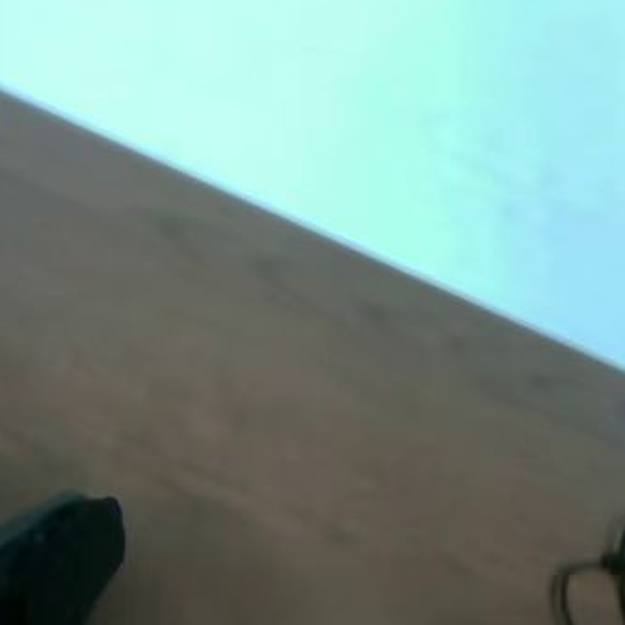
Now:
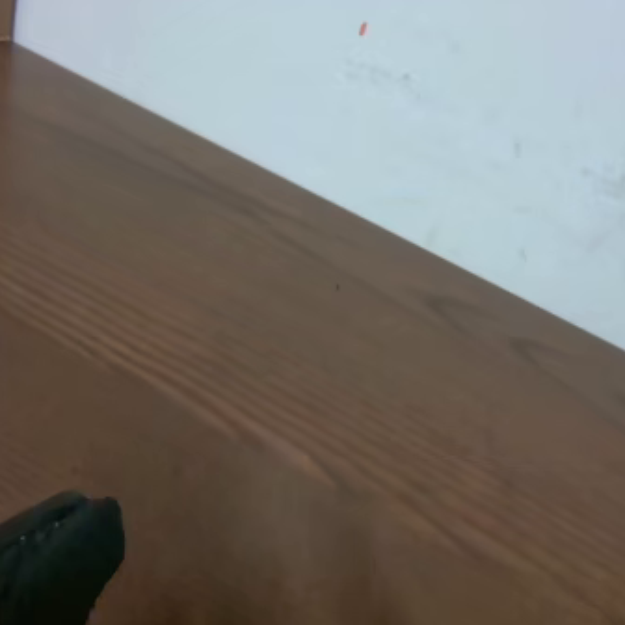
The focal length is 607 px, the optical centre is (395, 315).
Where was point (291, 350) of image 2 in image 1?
out of view
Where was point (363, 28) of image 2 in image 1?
out of view
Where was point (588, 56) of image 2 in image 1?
out of view
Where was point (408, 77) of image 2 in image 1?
out of view
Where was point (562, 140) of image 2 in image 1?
[296, 46]
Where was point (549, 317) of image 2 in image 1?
[299, 231]
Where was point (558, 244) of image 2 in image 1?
[302, 157]
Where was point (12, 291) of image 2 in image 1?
out of view
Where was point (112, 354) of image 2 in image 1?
out of view
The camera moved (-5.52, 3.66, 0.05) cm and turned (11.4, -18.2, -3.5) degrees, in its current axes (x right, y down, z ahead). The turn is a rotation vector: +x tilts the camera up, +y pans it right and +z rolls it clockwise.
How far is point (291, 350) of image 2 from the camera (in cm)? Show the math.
Match in image 1: out of view, so can't triangulate
Depth by eye ≈ 40.3 cm
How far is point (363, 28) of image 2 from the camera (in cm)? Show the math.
Match in image 1: out of view, so can't triangulate
Depth by eye ≈ 55.0 cm
